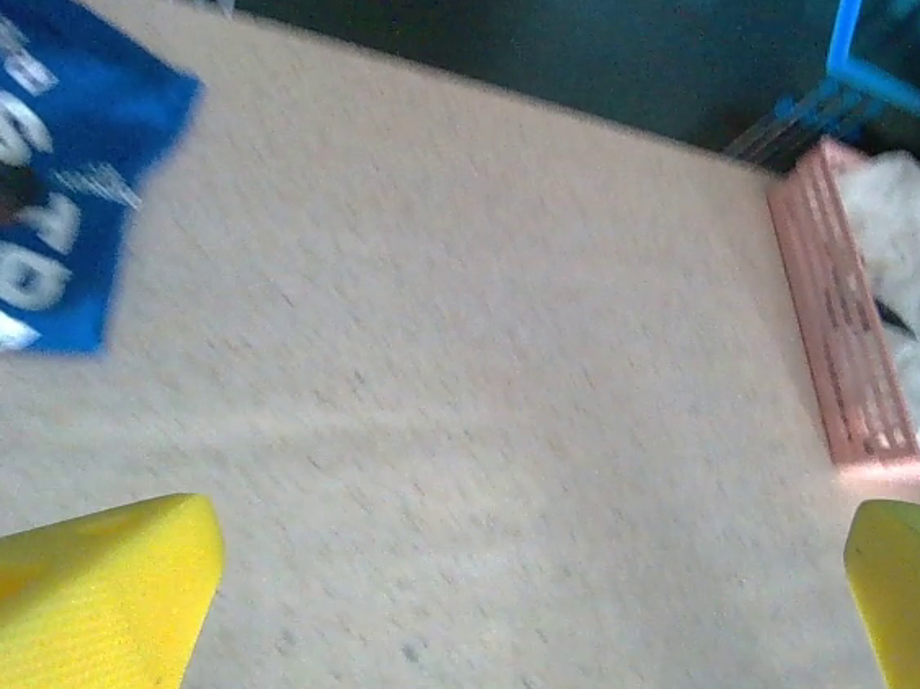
Along the line the hand is pointing, how far ahead of the fingertips does the blue t-shirt at (66, 216) lie (centimeters)? Format: JSON
Answer: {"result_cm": 22.2}
what's the side-to-side gap from the fingers to the blue t-shirt at (66, 216)
In centimeters, please. Format: JSON Count right as positive.
Answer: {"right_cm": -23.0}
